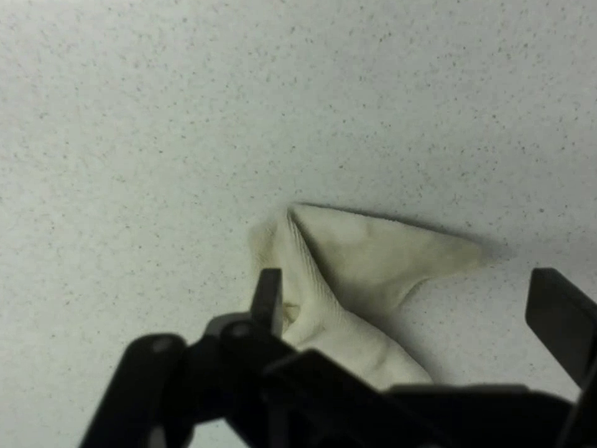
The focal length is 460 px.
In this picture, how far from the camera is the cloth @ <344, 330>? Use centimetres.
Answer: 32.5
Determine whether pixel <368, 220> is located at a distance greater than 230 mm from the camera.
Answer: yes
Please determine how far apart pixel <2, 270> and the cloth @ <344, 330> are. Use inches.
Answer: 10.4
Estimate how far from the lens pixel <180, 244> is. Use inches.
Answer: 13.4
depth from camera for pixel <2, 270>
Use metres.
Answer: 0.360
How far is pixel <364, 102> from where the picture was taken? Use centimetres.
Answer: 28.9
